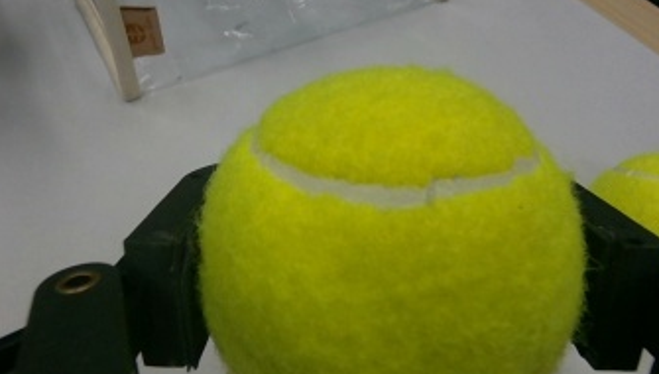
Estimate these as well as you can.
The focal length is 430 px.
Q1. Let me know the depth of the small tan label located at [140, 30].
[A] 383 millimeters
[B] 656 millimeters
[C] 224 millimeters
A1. [C]

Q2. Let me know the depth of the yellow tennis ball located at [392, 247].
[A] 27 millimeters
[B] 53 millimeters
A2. [B]

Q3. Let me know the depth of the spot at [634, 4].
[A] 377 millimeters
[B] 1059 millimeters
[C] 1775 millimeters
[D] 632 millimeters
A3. [A]

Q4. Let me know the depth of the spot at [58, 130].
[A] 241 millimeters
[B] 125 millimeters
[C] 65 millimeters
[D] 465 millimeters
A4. [A]

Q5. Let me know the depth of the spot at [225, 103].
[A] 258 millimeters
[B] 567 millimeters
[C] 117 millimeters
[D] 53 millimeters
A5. [A]

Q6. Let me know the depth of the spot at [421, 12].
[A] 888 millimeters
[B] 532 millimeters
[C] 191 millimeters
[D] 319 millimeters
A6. [D]

